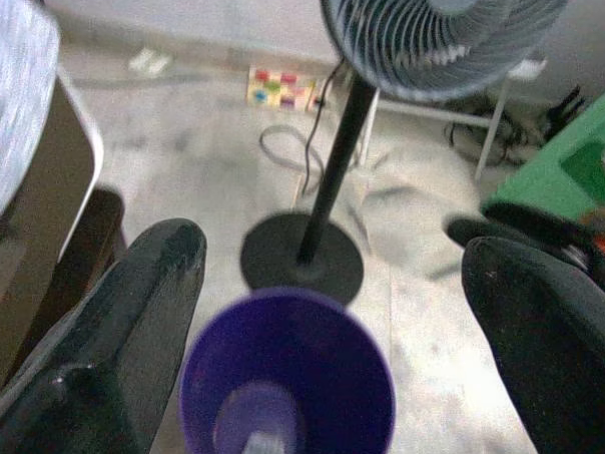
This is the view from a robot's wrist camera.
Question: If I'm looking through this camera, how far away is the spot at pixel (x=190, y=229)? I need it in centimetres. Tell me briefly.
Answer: The camera sees the spot at pixel (x=190, y=229) at a depth of 9.5 centimetres.

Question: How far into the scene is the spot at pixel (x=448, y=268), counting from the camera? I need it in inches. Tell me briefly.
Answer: Seen from the camera, the spot at pixel (x=448, y=268) lies at a depth of 41.3 inches.

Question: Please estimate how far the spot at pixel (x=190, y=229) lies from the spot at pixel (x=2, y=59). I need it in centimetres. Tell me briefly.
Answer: Straight-line distance, the spot at pixel (x=190, y=229) to the spot at pixel (x=2, y=59): 17.7 centimetres.

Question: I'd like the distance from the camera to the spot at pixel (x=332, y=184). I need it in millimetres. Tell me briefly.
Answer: The spot at pixel (x=332, y=184) appears at a camera distance of 760 millimetres.

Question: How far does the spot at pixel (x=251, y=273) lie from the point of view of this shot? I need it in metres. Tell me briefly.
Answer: The depth of the spot at pixel (x=251, y=273) is 0.905 metres.

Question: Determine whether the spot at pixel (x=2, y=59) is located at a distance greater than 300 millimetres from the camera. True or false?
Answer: False.

